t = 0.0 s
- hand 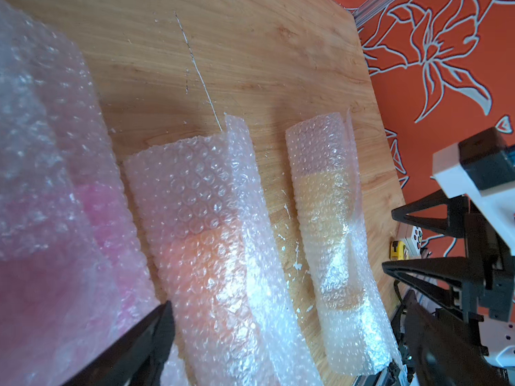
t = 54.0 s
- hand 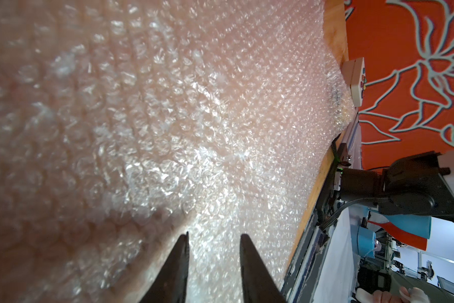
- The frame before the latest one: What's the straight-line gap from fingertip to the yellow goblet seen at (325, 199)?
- roughly 21.2 centimetres
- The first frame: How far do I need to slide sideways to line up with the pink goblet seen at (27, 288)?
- I'd say 10.4 centimetres left.
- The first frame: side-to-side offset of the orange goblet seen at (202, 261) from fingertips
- Estimate: 5.9 centimetres left.
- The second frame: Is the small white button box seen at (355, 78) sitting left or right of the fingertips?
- It's right for the small white button box seen at (355, 78).
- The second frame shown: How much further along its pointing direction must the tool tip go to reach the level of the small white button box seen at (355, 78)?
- The small white button box seen at (355, 78) is 29.9 centimetres ahead.
